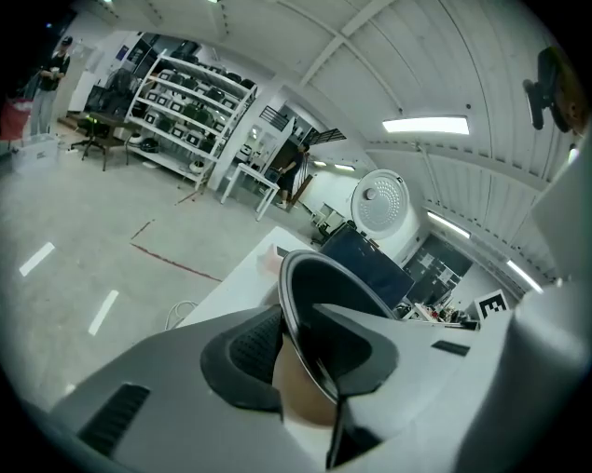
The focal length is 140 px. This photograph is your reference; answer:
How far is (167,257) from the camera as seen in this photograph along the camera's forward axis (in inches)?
34.05

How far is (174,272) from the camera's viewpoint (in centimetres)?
82.6

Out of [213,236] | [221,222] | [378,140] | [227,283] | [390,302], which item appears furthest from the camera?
[378,140]

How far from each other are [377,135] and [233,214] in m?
3.239

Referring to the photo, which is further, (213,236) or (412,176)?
(412,176)

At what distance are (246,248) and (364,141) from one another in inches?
135.90

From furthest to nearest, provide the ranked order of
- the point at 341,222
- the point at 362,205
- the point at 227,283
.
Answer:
1. the point at 341,222
2. the point at 362,205
3. the point at 227,283

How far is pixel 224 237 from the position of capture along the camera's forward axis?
1.555 m

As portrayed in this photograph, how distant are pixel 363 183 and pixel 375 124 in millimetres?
2846

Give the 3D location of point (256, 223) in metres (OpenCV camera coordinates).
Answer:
(-0.696, -0.224, 2.446)

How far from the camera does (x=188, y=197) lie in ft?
5.629

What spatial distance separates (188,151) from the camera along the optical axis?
2.084 metres

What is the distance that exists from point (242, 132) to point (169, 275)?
8.627 ft

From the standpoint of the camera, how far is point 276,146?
436.4cm

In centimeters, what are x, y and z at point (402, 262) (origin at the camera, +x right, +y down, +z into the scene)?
(347.6, 84.4, 393.3)

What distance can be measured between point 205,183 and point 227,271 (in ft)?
6.951

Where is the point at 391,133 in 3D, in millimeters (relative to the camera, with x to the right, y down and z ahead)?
(1781, -1937, 1984)

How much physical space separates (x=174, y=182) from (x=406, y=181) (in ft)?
16.122

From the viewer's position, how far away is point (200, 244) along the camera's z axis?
1.230 metres

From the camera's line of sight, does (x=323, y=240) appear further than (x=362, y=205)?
Yes

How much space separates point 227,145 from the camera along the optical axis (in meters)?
2.197

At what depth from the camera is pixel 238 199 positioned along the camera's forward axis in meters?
2.849

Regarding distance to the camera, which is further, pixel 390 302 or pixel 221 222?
pixel 221 222
